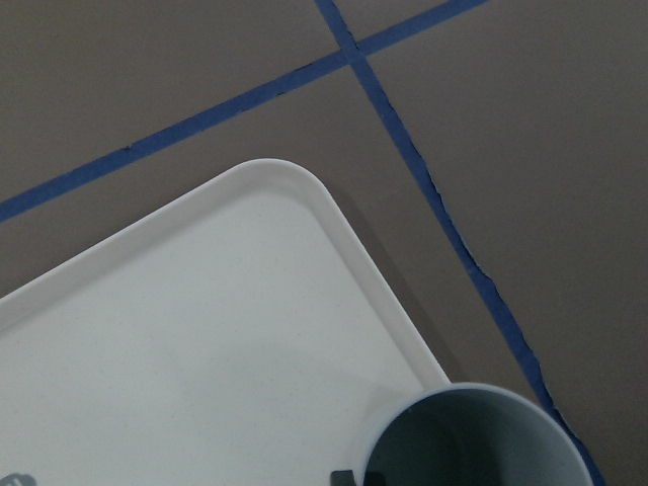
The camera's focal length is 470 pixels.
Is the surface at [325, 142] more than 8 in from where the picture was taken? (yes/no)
Yes
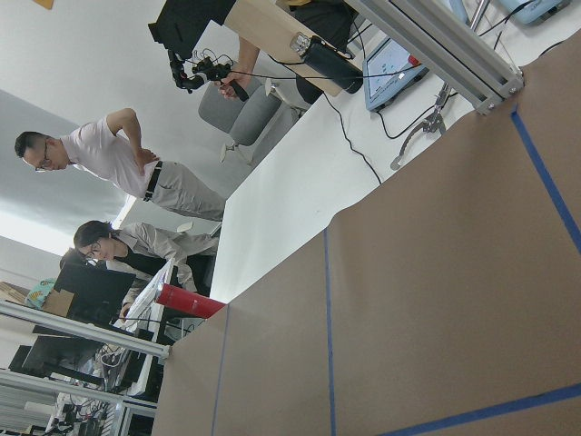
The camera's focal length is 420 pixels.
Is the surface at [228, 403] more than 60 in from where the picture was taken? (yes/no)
No
